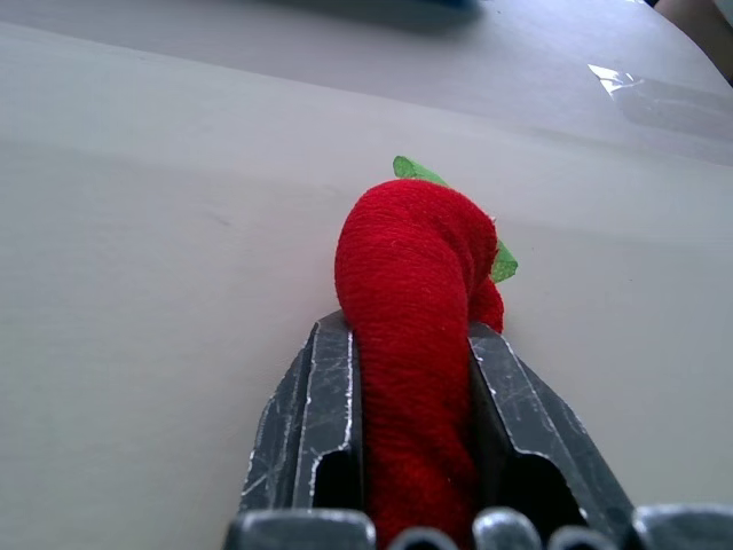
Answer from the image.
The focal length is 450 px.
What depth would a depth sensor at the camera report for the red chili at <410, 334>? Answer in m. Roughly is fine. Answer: 0.07
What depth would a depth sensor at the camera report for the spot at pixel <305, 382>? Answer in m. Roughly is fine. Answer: 0.07
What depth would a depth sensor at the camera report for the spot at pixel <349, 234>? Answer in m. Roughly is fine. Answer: 0.09
